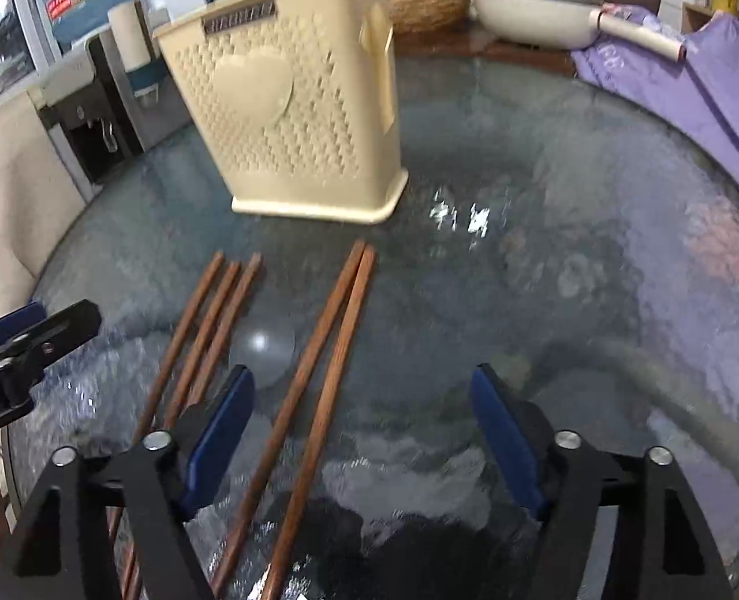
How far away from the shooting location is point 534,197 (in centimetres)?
22.3

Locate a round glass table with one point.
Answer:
(592, 248)

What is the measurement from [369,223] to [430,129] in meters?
0.15

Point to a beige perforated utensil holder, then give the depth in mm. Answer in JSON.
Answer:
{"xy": [292, 115], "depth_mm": 179}

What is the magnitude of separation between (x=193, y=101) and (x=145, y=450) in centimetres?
21.5

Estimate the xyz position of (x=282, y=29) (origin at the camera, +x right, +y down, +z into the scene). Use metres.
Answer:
(-0.043, -0.132, 0.134)

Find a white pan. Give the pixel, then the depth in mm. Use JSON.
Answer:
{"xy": [534, 17], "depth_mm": 434}

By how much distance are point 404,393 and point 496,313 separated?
0.202 ft

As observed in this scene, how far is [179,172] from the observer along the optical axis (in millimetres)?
342

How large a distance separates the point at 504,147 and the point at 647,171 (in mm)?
140

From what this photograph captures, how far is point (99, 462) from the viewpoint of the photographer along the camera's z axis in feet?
0.21

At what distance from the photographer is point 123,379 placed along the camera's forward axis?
0.572ft

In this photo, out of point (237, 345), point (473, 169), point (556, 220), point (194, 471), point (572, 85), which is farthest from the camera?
point (572, 85)

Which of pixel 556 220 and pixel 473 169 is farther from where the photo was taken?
pixel 473 169

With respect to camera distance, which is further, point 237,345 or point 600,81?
point 600,81

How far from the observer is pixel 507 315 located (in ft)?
0.55

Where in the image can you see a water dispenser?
(96, 92)

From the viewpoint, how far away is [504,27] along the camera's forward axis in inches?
19.68

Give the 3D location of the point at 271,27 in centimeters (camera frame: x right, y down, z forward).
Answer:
(-4.9, -13.5, 13.4)

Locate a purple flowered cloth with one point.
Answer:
[736,104]

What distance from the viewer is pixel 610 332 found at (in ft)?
0.49

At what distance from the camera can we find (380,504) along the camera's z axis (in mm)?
123
